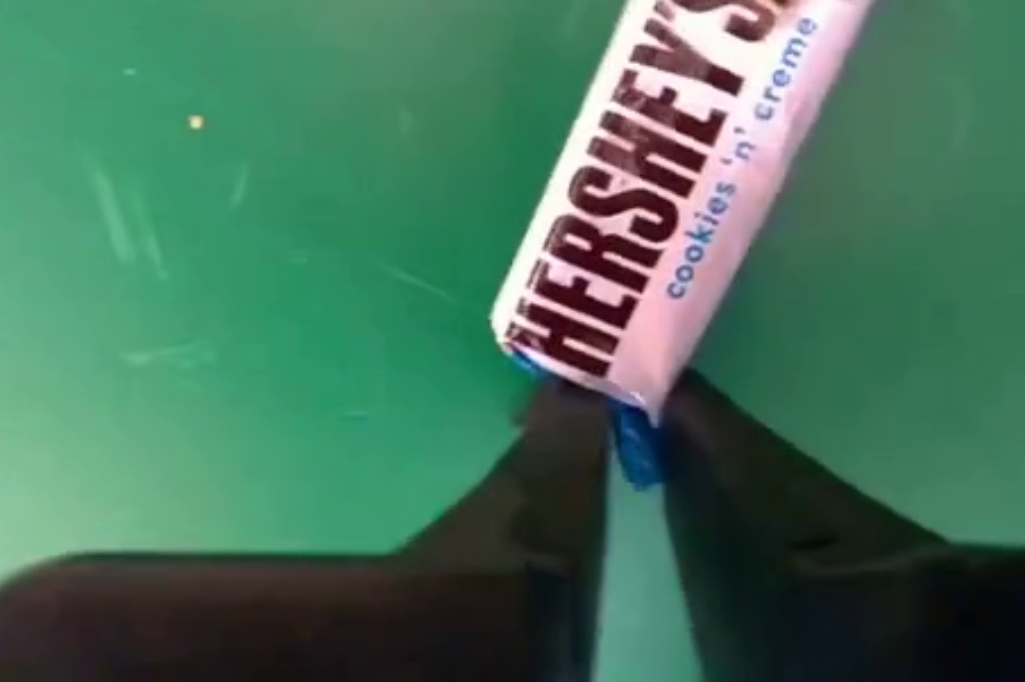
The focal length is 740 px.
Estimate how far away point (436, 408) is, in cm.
10.1
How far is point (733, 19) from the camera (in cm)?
7.9
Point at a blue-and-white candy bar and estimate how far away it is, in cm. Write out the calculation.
Position in the image: (692, 137)
Opposite edges: (595, 82), (784, 174)
Size in pixels = sqrt((784 - 595)**2 + (174 - 82)**2) = 210 px
Physical size ~ 2.4 cm
Distance from the camera = focal length * physical size / size in pixels = 740 * 2.4 / 210 = 8.5 cm
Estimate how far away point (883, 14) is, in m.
0.089
